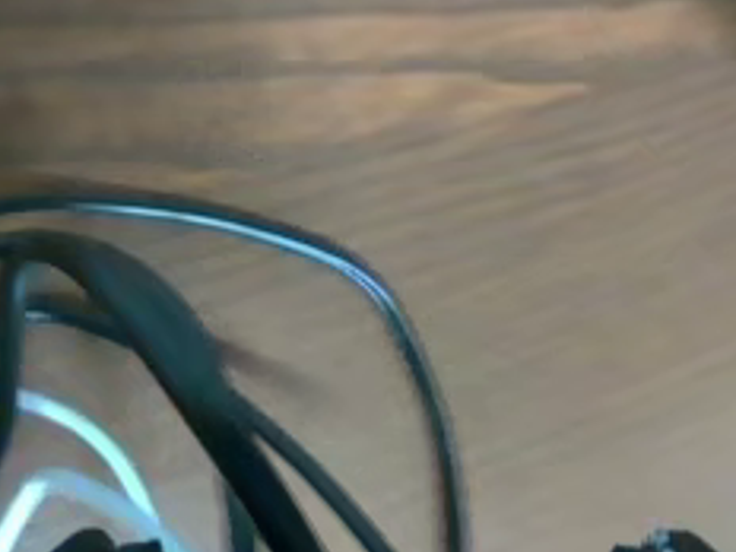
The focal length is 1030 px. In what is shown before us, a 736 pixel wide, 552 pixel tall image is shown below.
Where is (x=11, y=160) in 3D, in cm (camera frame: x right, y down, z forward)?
(-7.4, -2.4, 21.5)

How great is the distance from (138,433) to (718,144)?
0.595ft

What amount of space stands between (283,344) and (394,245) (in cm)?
3.7

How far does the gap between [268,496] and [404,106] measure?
0.10 metres

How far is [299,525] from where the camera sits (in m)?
0.23

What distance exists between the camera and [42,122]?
218mm

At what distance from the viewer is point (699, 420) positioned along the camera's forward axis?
28.2 centimetres

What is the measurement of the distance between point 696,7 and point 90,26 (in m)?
0.17

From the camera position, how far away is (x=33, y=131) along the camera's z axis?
21.8 centimetres

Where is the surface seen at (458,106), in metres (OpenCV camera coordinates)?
(0.023, -0.043, 0.260)

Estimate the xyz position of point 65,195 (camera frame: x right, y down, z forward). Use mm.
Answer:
(-64, -17, 219)

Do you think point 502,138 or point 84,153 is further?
point 502,138

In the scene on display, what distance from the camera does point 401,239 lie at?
0.25m

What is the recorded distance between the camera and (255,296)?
9.21 inches

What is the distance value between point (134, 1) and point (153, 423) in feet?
0.31

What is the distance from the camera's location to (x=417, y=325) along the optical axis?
25.0 cm

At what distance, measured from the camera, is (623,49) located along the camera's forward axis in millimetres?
283

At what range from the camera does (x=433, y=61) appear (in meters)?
0.26

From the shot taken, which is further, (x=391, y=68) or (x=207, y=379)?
(x=391, y=68)

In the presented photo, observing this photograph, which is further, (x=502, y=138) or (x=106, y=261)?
(x=502, y=138)
